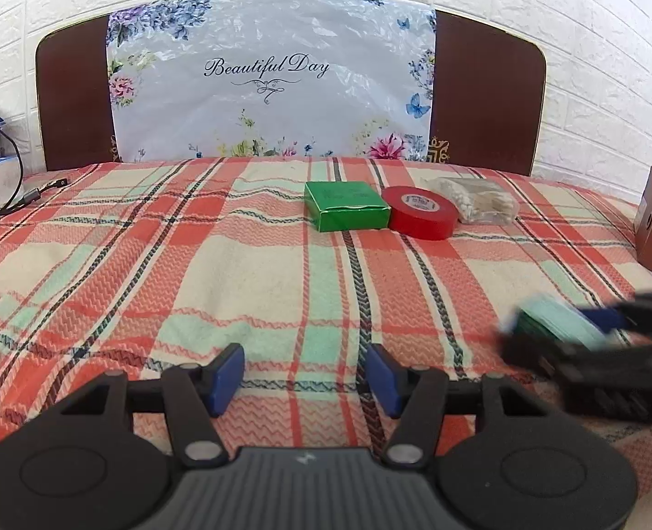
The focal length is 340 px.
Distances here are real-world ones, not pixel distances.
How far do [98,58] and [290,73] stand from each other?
11.66 inches

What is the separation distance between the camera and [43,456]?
0.043 meters

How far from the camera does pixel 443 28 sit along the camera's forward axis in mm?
383

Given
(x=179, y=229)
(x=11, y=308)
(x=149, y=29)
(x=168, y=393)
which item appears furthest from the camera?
(x=149, y=29)

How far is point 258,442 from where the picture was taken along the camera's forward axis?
0.384 ft

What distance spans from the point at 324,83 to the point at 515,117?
1.002ft

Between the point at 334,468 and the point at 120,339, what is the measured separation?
14.6 cm

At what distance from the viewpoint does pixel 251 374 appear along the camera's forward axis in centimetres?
14.6

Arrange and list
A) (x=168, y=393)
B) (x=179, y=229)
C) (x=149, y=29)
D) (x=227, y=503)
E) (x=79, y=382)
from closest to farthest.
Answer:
1. (x=227, y=503)
2. (x=168, y=393)
3. (x=79, y=382)
4. (x=179, y=229)
5. (x=149, y=29)

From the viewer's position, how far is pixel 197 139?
447 mm

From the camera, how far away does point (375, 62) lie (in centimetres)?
40.7

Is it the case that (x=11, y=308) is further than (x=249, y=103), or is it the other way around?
(x=249, y=103)

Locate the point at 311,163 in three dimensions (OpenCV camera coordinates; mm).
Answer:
(-17, -124, 408)

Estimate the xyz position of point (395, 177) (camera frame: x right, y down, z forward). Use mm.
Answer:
(82, -102, 388)

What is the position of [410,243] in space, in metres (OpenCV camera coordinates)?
(0.066, -0.017, 0.264)

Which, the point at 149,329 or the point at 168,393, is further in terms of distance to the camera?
the point at 149,329

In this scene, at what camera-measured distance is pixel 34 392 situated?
111mm

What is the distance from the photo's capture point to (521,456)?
0.172 ft

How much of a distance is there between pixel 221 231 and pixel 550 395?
245 mm

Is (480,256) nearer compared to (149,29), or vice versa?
(480,256)

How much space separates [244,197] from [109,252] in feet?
0.435

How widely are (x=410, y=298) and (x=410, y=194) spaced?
134 millimetres

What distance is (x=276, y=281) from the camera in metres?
0.209
